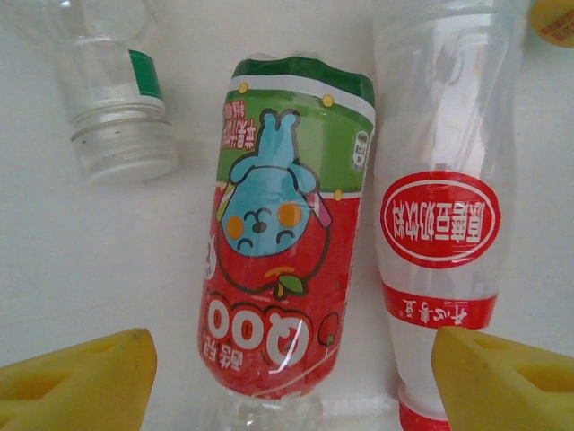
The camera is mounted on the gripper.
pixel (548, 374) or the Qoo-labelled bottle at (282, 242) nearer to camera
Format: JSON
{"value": "pixel (548, 374)"}
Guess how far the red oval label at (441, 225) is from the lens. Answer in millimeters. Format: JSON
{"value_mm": 130}
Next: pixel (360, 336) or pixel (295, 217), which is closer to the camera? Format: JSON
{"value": "pixel (295, 217)"}
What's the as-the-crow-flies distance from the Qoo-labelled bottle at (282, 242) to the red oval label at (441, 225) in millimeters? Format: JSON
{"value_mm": 60}
